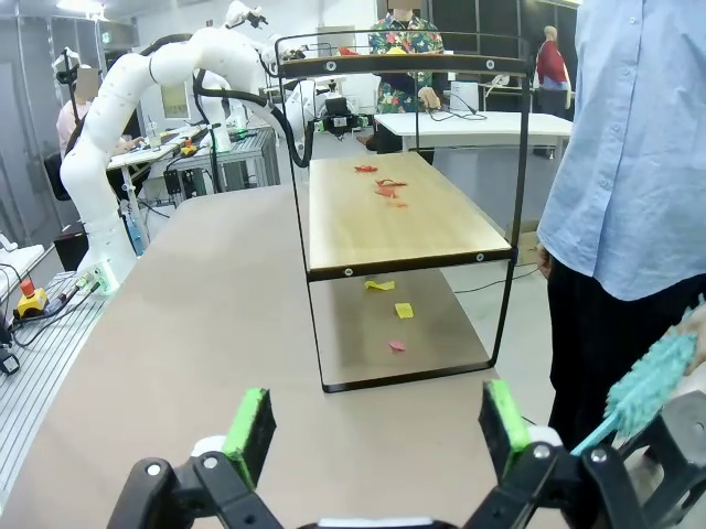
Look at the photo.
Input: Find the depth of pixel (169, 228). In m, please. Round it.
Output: ~1.03 metres
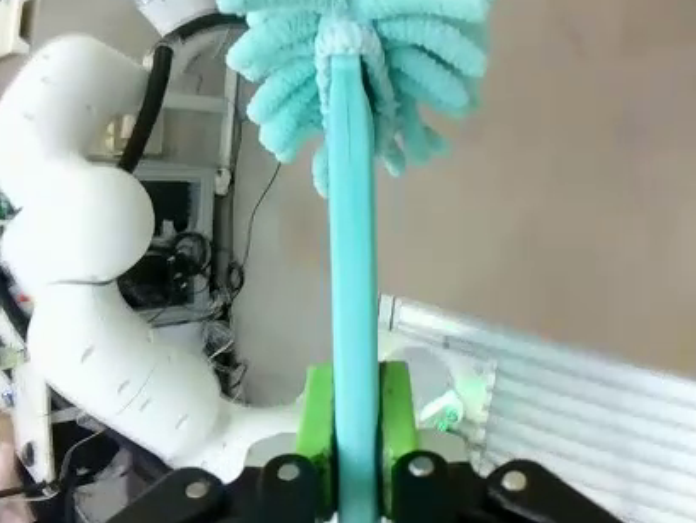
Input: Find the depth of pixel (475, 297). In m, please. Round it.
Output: ~0.77 metres
